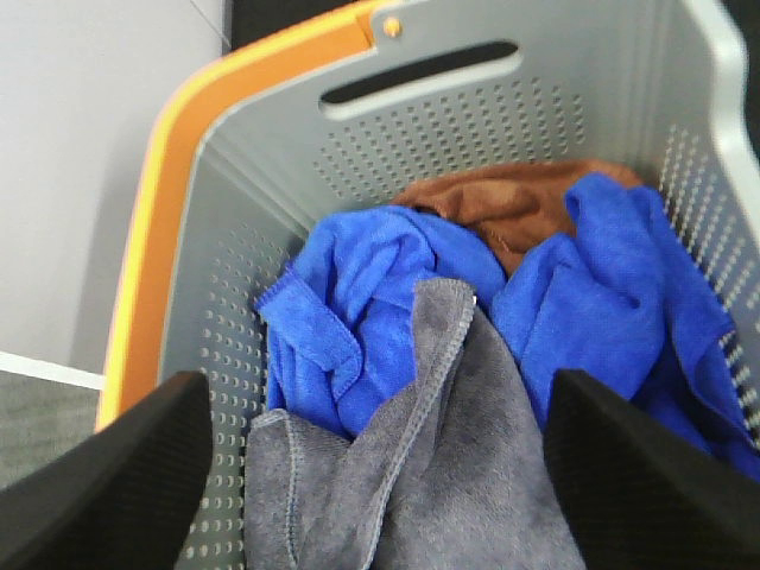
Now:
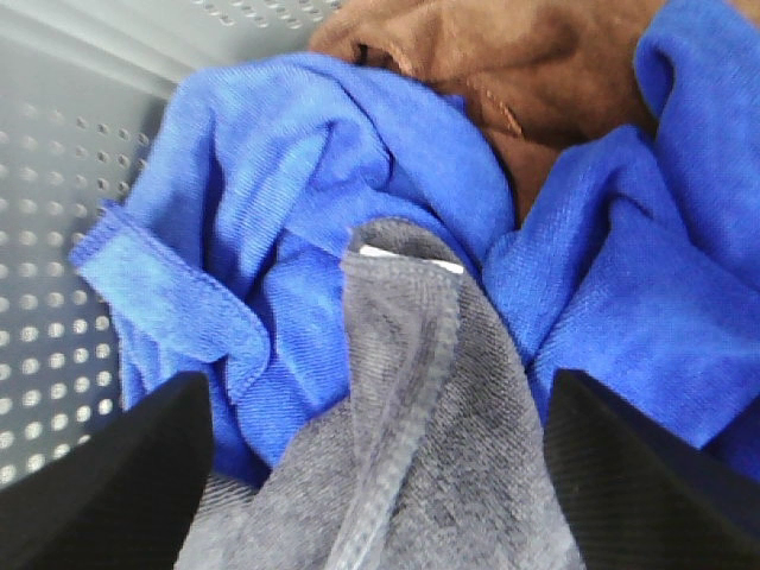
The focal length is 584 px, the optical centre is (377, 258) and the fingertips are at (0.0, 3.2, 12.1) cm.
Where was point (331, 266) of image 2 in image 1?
[401, 313]
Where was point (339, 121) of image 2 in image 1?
[407, 236]
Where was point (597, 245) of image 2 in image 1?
[547, 285]
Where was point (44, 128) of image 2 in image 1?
[249, 237]
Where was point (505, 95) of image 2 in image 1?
[501, 233]
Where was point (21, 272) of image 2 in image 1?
[230, 307]
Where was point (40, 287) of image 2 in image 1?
[236, 319]
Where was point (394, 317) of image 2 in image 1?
[440, 314]
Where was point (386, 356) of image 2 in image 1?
[435, 339]
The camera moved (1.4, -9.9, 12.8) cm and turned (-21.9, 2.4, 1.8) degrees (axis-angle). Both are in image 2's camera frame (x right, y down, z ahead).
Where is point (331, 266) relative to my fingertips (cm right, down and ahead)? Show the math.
In image 1: (401, 313)
Lens distortion: small
Corrected for the turn = (401, 313) rotated by (21.9, -2.4, -1.8) degrees = (375, 84)
Disparity in y = 84 - 266 = -182 px
Pixels from centre = 84 - 258 = -174 px
Depth = (focal length · move down - pixels from centre · move ahead) / disparity = (584 · (-9.9) - (-174) · 12.8) / (-182) = (-5781.6 - (-2227.2)) / (-182) = -3554.4 / (-182) = 19.5 cm
Right of the camera = (x - centre x) · depth / focal length = (331 - 377) · 19.5 / 584 = -1.5 cm
Down from the camera = (y - centre y) · depth / focal length = (266 - 258) · 19.5 / 584 = 0.3 cm
Offset = (right, down, depth) - fingertips = (-1.5, 0.3, 19.5) - (0.0, 3.2, 12.1) = (-1.5, -2.9, 7.4) cm
Is that point where the fingertips would close? no
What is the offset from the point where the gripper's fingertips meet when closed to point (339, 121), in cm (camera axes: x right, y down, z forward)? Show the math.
In image 1: (407, 236)
Lens distortion: small
Corrected for the turn = (407, 236) rotated by (21.9, -2.4, -1.8) degrees = (379, -3)
Disparity in y = -3 - 121 = -124 px
Pixels from centre = -3 - 258 = -261 px
Depth = (focal length · move down - pixels from centre · move ahead) / disparity = (584 · (-9.9) - (-261) · 12.8) / (-124) = (-5781.6 - (-3340.8)) / (-124) = -2440.8 / (-124) = 19.7 cm
Right of the camera = (x - centre x) · depth / focal length = (339 - 377) · 19.7 / 584 = -1.3 cm
Down from the camera = (y - centre y) · depth / focal length = (121 - 258) · 19.7 / 584 = -4.6 cm
Offset = (right, down, depth) - fingertips = (-1.3, -4.6, 19.7) - (0.0, 3.2, 12.1) = (-1.3, -7.8, 7.6) cm
Is that point where the fingertips would close? no
